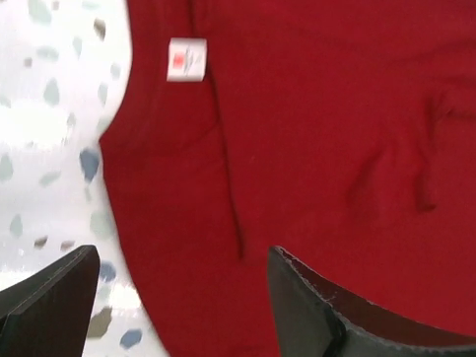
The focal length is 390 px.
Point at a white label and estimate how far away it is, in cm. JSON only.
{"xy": [188, 53], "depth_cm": 27.0}
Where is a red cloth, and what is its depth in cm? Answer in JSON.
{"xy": [352, 117], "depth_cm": 30.5}
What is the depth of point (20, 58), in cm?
24.4
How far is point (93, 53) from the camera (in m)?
0.26
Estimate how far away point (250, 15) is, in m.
0.28
